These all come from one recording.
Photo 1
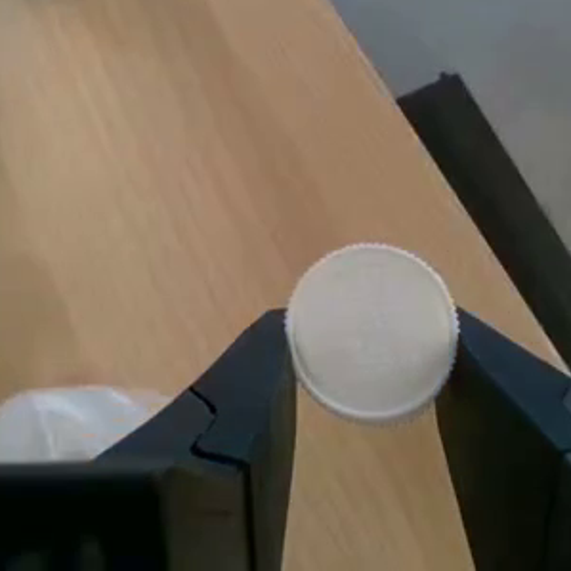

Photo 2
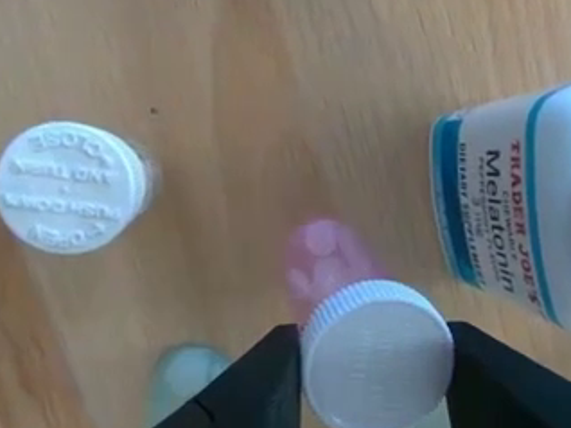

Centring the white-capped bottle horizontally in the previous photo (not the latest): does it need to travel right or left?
Left.
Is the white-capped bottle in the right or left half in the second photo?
Left.
